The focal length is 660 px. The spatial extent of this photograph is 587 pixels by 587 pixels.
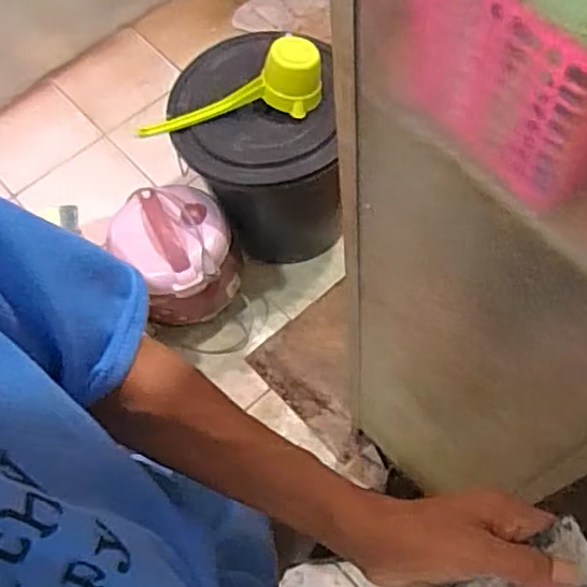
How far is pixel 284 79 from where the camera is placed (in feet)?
4.54

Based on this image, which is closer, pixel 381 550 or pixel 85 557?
pixel 85 557

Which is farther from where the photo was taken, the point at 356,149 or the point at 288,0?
the point at 288,0

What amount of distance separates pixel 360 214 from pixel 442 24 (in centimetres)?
27.2

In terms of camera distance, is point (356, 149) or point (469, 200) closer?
point (469, 200)

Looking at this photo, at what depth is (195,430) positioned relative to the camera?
423 mm

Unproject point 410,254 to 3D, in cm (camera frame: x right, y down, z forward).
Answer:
(10.9, -3.6, 60.4)

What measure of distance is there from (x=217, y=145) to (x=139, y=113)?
30.74 inches

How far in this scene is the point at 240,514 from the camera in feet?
1.76

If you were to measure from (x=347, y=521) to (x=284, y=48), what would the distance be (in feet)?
3.86

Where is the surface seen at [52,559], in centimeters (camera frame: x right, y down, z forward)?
(-9.5, 10.6, 27.1)

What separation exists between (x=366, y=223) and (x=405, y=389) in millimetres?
357

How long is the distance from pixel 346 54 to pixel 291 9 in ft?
6.35

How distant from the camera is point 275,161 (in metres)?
1.38

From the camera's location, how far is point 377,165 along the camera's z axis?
1.778ft

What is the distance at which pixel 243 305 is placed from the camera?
171.1cm

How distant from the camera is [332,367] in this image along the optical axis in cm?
159.0

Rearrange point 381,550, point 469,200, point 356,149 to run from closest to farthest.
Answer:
point 381,550 < point 469,200 < point 356,149

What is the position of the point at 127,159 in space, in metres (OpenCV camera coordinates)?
(-0.490, -0.400, 2.045)

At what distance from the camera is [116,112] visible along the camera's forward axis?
6.873 feet

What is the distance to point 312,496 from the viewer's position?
1.304ft

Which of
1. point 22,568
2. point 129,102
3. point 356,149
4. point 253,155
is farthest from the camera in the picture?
point 129,102

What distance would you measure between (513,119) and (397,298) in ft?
1.16
